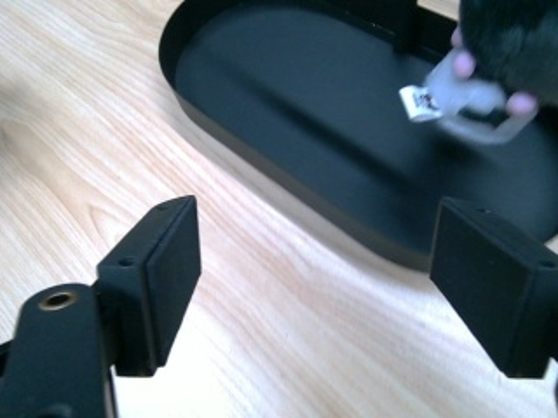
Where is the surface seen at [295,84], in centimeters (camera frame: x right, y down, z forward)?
(1.2, -9.1, 27.7)

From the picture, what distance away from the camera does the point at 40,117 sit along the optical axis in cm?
30.1

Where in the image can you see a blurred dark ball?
[553, 44]

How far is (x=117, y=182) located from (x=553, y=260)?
254mm

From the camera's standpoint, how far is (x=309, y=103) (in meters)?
0.27

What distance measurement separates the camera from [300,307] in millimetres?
209

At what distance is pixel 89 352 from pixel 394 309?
0.18 metres

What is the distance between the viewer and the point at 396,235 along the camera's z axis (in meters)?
0.22

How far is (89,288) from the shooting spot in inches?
2.74

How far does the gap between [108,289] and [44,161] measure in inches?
10.15

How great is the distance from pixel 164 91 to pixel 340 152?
147mm

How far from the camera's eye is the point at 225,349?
0.672 feet

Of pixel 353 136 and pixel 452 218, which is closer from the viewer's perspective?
pixel 452 218

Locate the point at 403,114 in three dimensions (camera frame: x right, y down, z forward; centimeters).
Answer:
(8.4, -6.4, 25.4)

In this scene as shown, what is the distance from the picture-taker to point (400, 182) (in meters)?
0.23

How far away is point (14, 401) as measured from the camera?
0.05 metres

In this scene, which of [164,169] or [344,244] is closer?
[344,244]

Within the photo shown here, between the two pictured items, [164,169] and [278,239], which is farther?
[164,169]
